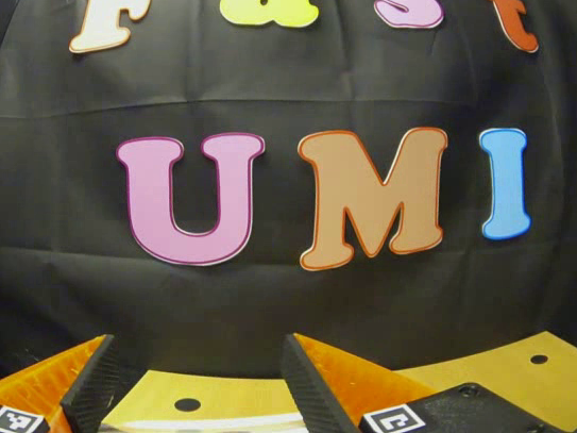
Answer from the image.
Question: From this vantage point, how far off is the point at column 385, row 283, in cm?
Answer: 67.8 centimetres.

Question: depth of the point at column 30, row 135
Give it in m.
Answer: 0.563 metres.

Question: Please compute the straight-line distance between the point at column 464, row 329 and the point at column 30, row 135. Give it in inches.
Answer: 45.5 inches.

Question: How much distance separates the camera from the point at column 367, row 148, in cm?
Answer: 61.8 centimetres.

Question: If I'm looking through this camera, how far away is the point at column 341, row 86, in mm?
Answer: 610 millimetres.

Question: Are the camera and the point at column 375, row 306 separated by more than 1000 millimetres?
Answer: No.

